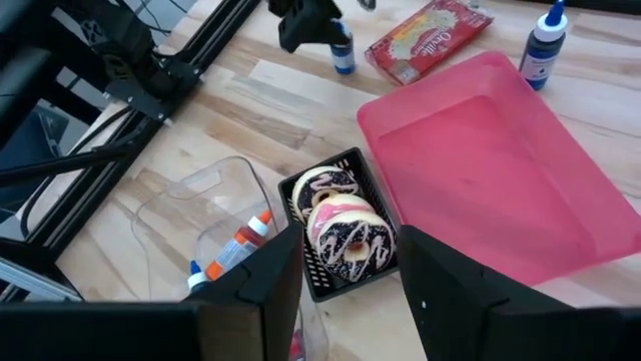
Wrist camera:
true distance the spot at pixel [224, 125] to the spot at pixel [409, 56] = 321 mm
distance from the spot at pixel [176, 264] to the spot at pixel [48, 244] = 268 mm
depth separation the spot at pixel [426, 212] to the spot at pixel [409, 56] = 86 mm
